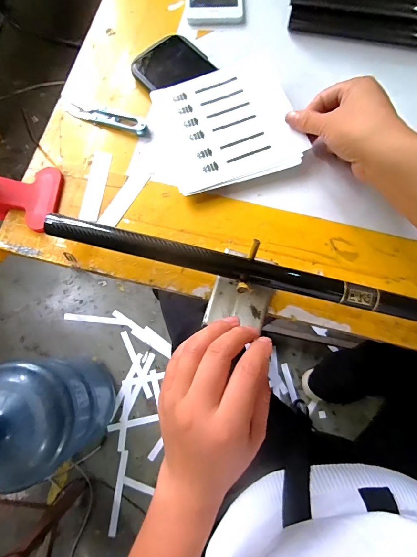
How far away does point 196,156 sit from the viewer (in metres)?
0.33

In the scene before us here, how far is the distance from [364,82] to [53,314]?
1.04 m

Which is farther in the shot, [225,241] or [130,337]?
[130,337]

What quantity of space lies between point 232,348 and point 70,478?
937mm

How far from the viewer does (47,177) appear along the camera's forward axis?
333 mm

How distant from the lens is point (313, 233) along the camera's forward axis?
32.5 centimetres

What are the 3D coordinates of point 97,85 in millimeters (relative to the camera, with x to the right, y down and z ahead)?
(-135, -235, 371)

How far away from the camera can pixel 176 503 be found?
229 millimetres

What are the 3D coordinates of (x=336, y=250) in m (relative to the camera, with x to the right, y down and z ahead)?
(0.135, -0.029, 0.321)

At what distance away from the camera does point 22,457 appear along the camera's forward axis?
2.070ft

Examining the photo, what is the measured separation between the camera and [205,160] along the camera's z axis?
0.33 metres

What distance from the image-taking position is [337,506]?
0.33 m

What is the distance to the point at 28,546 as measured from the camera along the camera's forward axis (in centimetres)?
60.0

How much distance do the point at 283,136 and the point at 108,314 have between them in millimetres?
849

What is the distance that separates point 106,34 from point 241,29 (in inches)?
6.79

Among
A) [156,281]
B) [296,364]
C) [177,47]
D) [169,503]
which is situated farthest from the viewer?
[296,364]

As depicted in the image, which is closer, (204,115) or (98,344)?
(204,115)

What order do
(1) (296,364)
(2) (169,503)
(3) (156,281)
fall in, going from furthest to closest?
(1) (296,364) → (3) (156,281) → (2) (169,503)

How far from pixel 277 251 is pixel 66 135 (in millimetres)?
277

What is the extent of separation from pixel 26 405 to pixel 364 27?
834 mm

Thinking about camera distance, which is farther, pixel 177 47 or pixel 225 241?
pixel 177 47

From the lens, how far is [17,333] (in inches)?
40.08

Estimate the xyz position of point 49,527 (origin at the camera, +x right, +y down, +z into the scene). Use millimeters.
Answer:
(-350, 547, 670)
